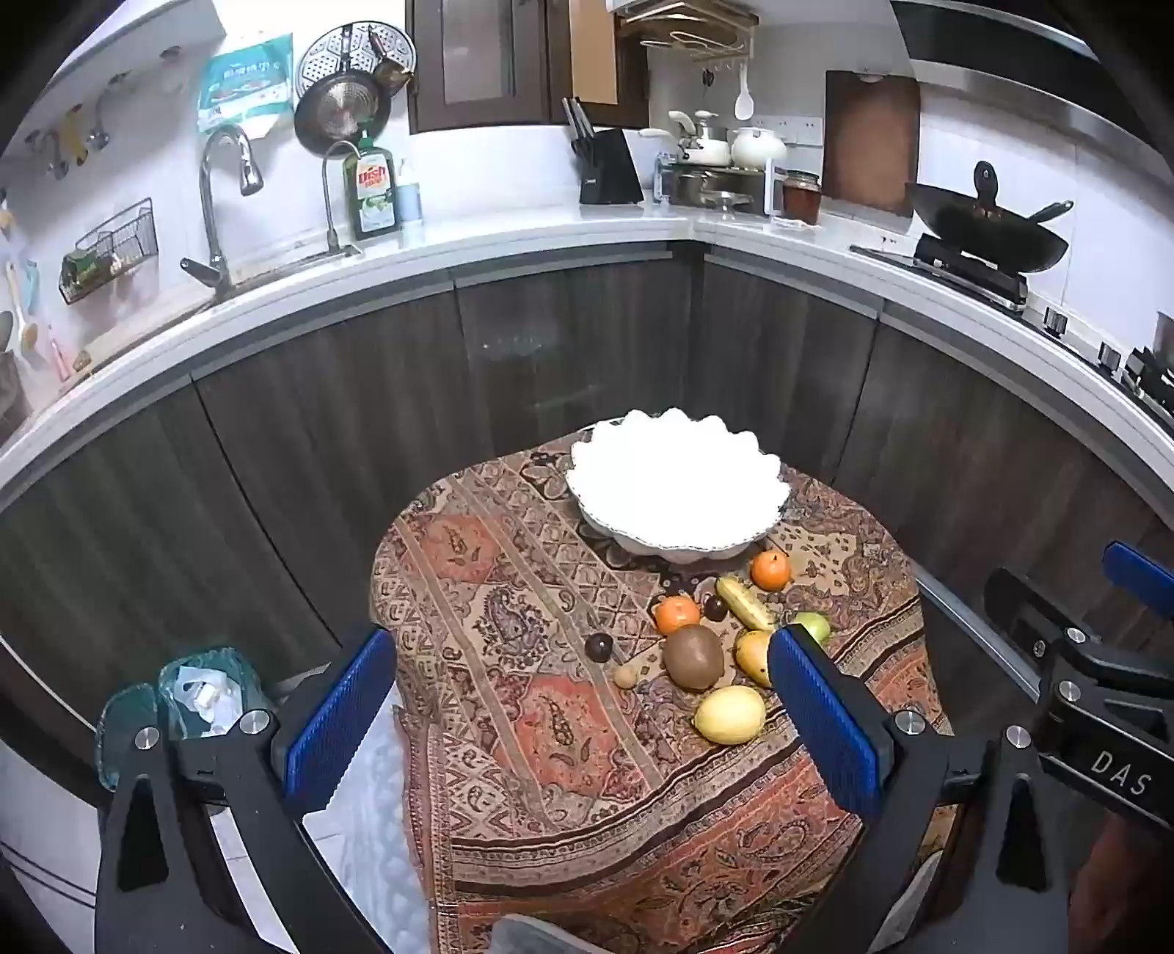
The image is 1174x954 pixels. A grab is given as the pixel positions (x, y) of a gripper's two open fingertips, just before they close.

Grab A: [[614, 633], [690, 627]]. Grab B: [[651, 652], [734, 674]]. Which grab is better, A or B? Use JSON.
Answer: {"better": "B", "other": "slips"}

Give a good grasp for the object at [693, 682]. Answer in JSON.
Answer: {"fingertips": [[652, 651], [732, 676]]}

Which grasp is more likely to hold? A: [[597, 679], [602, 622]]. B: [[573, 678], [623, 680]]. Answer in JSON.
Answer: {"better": "A", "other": "misses"}

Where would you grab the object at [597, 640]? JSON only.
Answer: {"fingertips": [[575, 649], [622, 649]]}

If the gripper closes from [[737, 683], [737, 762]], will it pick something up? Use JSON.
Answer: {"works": true}

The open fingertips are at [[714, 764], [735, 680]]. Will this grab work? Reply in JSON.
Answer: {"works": true}

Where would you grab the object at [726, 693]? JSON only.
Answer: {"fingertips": [[690, 700], [765, 743]]}

